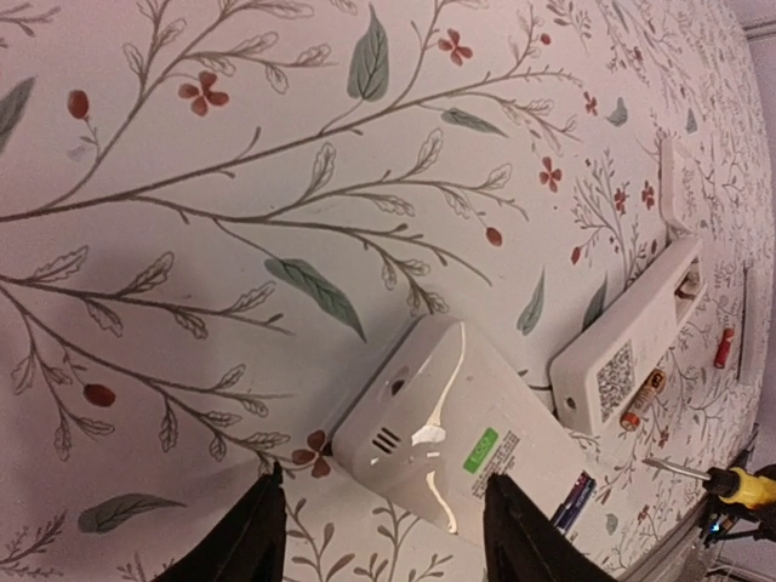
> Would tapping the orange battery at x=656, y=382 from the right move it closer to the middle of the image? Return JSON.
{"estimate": "yes"}
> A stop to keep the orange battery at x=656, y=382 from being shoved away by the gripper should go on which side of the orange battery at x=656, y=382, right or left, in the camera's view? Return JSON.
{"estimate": "right"}
